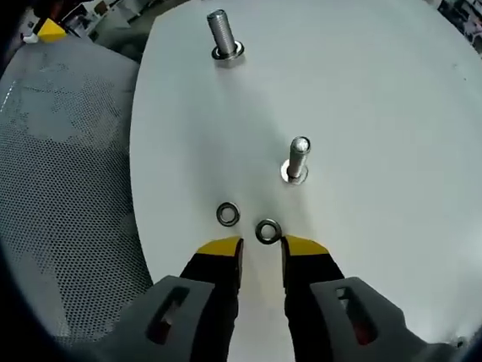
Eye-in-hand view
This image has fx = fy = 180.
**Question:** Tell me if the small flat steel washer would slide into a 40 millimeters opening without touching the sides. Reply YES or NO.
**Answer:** YES

